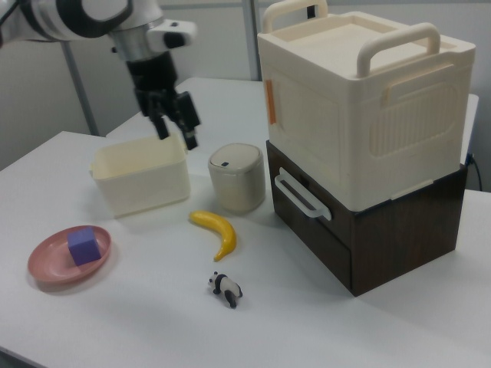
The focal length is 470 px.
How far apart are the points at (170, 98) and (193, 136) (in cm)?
7.4
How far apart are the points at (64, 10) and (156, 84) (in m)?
0.183
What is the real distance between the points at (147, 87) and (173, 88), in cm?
4.1
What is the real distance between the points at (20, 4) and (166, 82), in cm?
23.1
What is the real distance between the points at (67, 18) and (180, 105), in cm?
20.7
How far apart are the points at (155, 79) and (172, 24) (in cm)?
8.8
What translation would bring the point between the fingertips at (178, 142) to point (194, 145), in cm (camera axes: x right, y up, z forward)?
3.4, -0.9, -4.3
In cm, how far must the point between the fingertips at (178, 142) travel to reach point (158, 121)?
5.6
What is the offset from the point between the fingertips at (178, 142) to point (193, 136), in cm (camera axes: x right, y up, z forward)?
3.3, 0.6, -5.0
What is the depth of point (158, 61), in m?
0.734
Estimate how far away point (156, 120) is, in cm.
85.3
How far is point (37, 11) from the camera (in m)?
0.634
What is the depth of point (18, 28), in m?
0.671
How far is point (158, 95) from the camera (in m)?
0.780
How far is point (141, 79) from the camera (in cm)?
74.5
